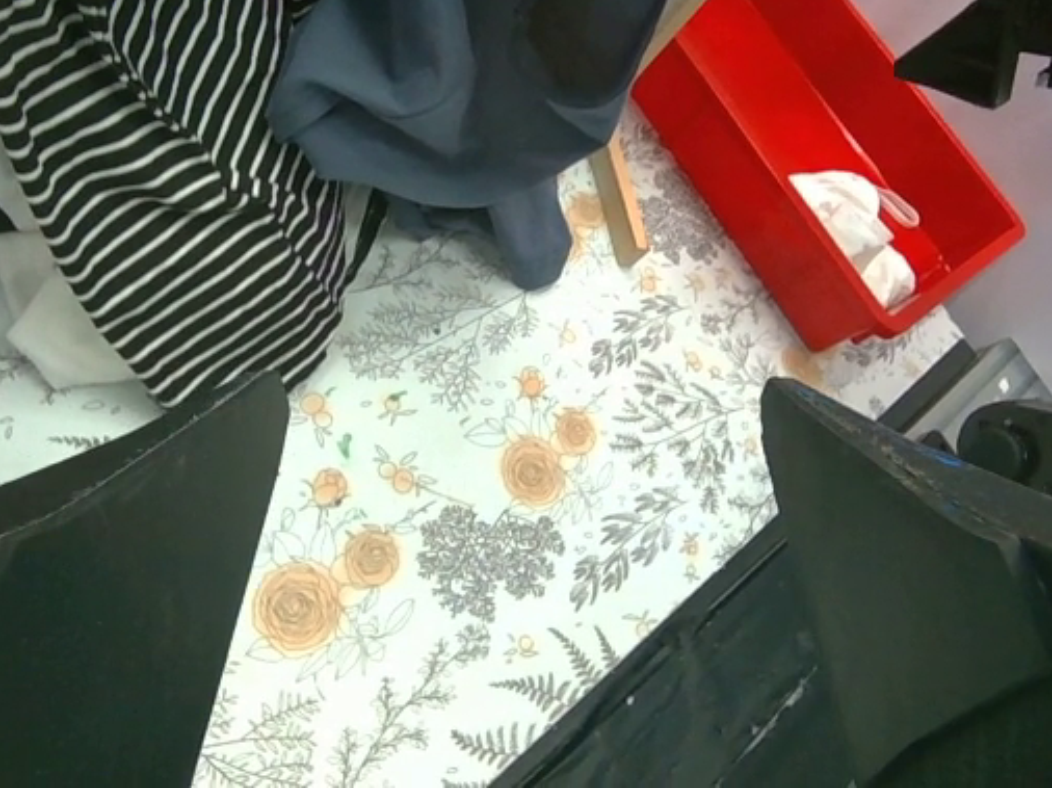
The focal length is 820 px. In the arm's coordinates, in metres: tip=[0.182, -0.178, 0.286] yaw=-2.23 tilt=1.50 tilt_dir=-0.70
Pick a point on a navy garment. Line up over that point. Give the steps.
Navy garment: at (464, 61)
Where the gripper would land: (214, 655)
Gap right in the picture ≈ 0.030 m
Gap up in the picture ≈ 0.233 m
Picture right, in the arm's axes = (cos(yaw), sin(yaw)) = (cos(-2.23), sin(-2.23)) = (-0.612, -0.790)
Picture up, in the arm's axes = (-sin(yaw), cos(yaw)) = (0.790, -0.612)
Move = gap right * picture right + gap up * picture up = 0.030 * (-0.612, -0.790) + 0.233 * (0.790, -0.612) = (0.166, -0.166) m
Goal = tip + move = (0.182, -0.178) + (0.166, -0.166) = (0.348, -0.344) m
Length of the move = sqrt(0.166^2 + (-0.166)^2) = 0.235 m
Lined up before the move (within 0.02 m)? 0.235 >= 0.02, so no
